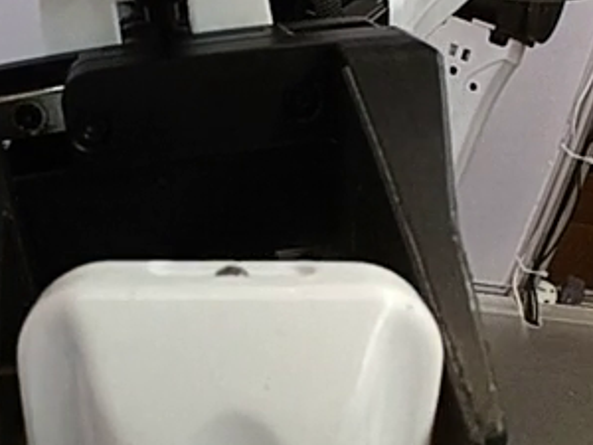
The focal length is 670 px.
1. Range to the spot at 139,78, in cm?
11.7 cm.
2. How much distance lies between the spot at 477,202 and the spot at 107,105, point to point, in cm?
68.2 cm.
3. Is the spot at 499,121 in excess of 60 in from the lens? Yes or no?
No.
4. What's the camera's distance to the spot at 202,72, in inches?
4.7 in.
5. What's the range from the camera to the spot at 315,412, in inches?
2.7 in.
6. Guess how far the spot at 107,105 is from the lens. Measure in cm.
11.8 cm.
